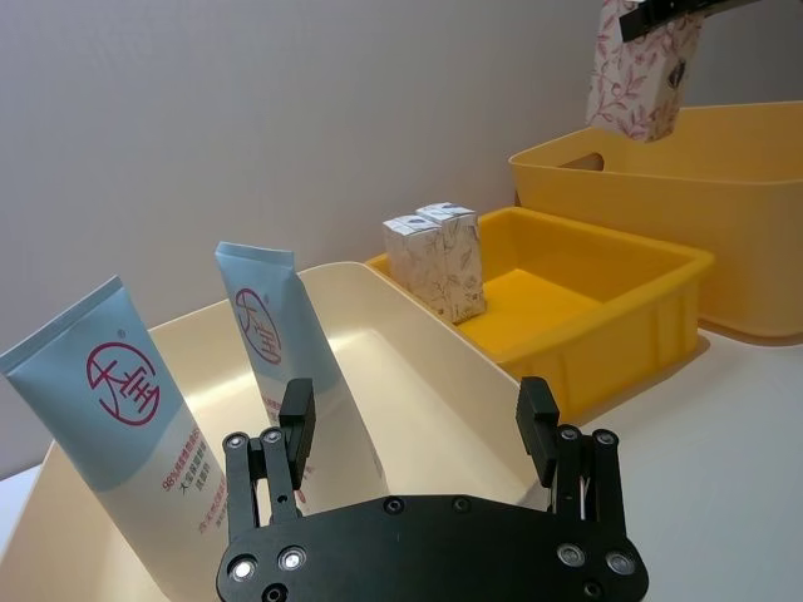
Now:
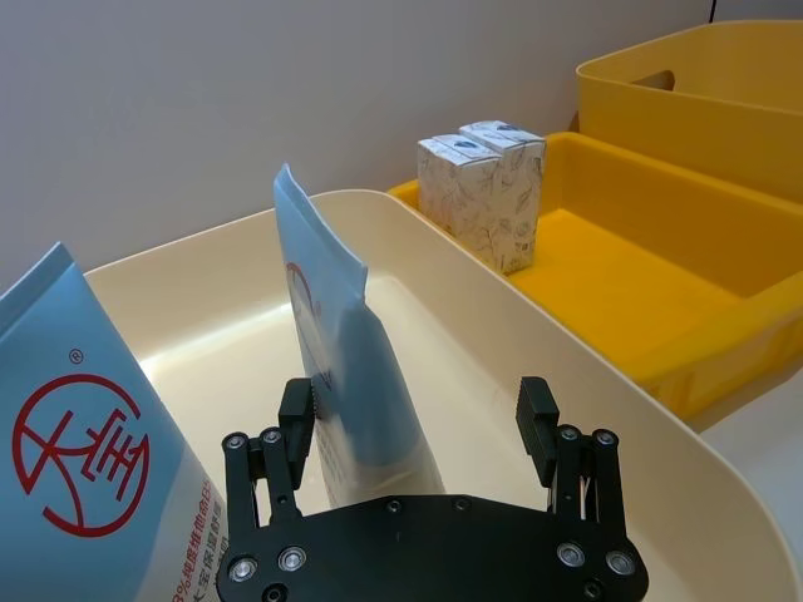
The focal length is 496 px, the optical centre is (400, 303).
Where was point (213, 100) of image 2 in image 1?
[229, 206]
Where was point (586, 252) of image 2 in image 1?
[531, 299]
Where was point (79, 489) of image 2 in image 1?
[117, 398]
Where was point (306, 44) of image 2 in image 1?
[294, 162]
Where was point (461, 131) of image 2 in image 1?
[416, 212]
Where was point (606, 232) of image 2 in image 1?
[550, 283]
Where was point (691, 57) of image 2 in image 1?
[614, 141]
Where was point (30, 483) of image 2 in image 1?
[94, 385]
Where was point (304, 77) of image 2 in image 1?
[294, 184]
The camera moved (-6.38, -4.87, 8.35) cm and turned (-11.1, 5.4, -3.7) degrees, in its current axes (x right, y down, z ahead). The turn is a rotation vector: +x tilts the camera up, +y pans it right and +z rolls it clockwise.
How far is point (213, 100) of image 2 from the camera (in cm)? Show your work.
In image 1: (229, 206)
Lens distortion: small
Corrected for the turn = (229, 206) rotated by (11.1, -5.4, 3.7) degrees = (172, 81)
Shift in x = 172 - 213 = -41 px
Pixels from centre = 172 - 400 = -228 px
Depth = (focal length * move right - pixels from centre * move ahead) / shift = (496 * (-6.38) - (-228) * 8.35) / (-41) = (-3164.48 - (-1903.8)) / (-41) = -1260.68 / (-41) = 30.7 cm
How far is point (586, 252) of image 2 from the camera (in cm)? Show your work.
In image 1: (531, 299)
Lens distortion: small
Corrected for the turn = (531, 299) rotated by (11.1, -5.4, 3.7) degrees = (487, 210)
Shift in x = 487 - 586 = -99 px
Pixels from centre = 487 - 400 = 87 px
Depth = (focal length * move right - pixels from centre * move ahead) / shift = (496 * (-6.38) - 87 * 8.35) / (-99) = (-3164.48 - 726.45) / (-99) = -3890.93 / (-99) = 39.3 cm
